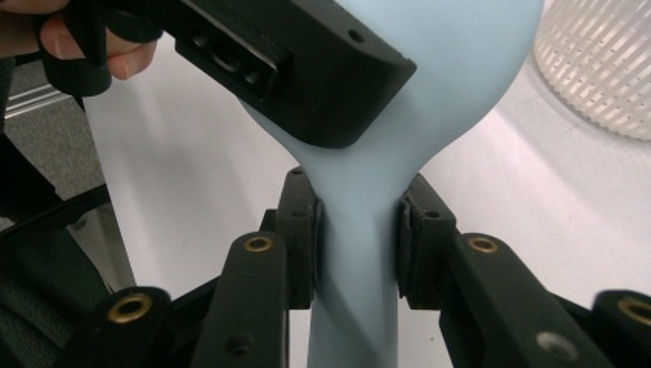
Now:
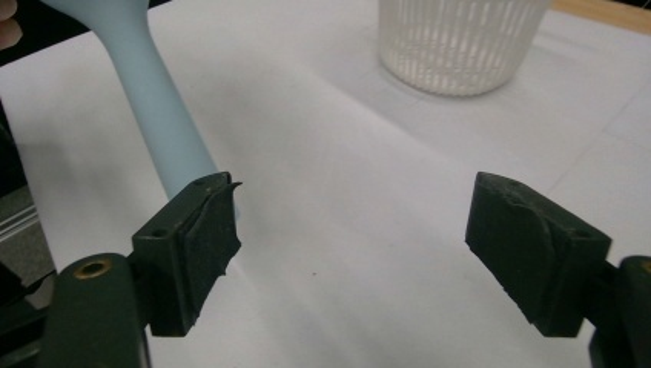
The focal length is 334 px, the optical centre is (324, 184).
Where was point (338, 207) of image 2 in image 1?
hidden
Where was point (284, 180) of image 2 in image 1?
hidden
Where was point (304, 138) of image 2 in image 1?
hidden
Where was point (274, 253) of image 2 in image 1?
hidden
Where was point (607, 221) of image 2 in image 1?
out of view
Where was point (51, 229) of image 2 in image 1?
[119, 194]
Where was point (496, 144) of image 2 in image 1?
out of view
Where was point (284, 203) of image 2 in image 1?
hidden
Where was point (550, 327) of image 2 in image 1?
on the gripper
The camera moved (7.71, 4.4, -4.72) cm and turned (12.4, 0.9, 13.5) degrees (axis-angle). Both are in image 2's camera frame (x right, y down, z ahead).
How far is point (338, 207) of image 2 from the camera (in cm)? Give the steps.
Match in image 1: hidden, so can't triangulate
Estimated depth ≈ 22.2 cm
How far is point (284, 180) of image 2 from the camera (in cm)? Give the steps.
Match in image 1: hidden, so can't triangulate
Estimated depth ≈ 24.1 cm
